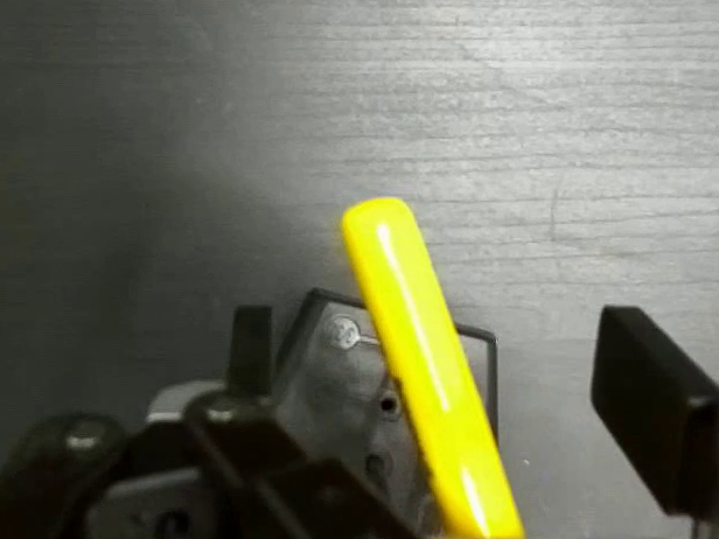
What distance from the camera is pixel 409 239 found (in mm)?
153

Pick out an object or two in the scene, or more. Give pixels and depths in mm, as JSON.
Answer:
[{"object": "yellow wrench", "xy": [432, 372], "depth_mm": 152}, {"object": "black worktop", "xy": [537, 27], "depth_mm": 263}, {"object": "stand", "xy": [339, 396], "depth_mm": 240}]

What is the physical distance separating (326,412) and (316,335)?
0.022 metres

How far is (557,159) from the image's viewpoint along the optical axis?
10.36 inches

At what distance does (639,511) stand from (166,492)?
0.633 ft

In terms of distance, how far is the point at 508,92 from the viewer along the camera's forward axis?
0.262 meters

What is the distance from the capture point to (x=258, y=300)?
25.5 centimetres

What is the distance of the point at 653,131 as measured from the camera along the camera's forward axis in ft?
0.871

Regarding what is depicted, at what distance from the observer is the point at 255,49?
25.6 cm

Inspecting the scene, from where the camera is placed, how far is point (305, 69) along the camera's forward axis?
0.257 m

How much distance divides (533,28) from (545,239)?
0.064 metres

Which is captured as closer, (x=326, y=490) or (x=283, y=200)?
(x=326, y=490)

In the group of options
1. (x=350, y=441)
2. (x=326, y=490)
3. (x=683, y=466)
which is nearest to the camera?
(x=326, y=490)

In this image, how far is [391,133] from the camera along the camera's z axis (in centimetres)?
25.9

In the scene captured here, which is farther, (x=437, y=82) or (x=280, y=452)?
(x=437, y=82)

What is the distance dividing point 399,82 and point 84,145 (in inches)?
3.81

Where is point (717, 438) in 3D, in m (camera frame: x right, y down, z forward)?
(0.051, 0.024, 0.129)

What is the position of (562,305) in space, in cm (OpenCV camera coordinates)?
(6.0, 1.1, 26.4)
